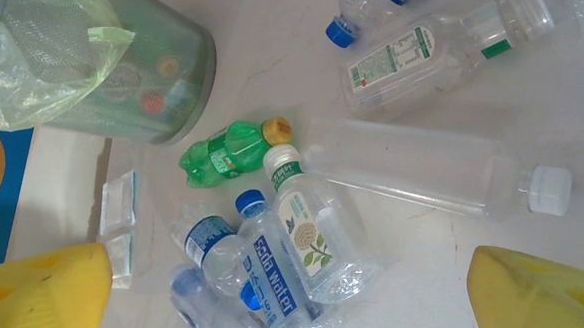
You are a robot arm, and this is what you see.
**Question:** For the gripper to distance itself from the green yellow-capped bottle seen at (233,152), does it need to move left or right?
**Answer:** Right

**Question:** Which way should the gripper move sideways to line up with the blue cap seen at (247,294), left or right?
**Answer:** Left

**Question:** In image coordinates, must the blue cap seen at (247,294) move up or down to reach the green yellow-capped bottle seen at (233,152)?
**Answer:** Up

